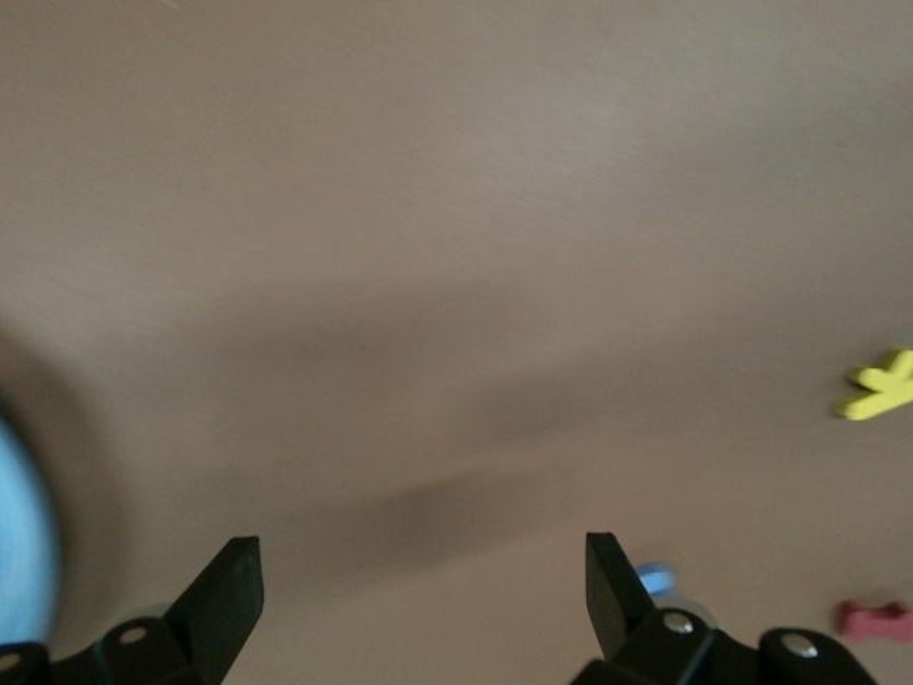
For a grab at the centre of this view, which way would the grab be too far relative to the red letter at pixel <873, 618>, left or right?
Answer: left
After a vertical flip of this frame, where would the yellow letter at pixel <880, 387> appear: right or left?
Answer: right
